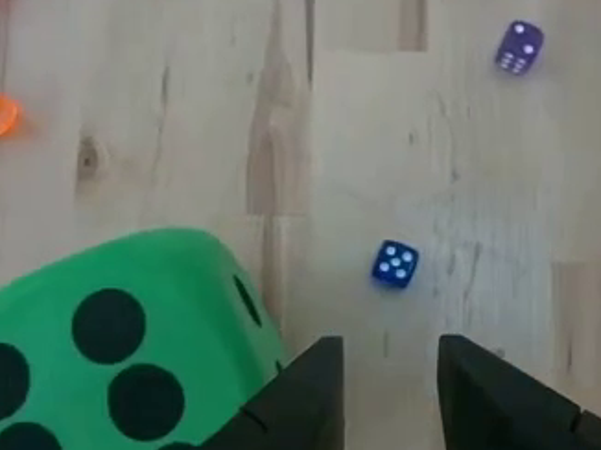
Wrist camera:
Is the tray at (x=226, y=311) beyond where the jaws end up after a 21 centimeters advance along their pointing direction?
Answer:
I'd need a view that shows the tray, and this one doesn't.
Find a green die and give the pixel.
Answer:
(x=96, y=384)
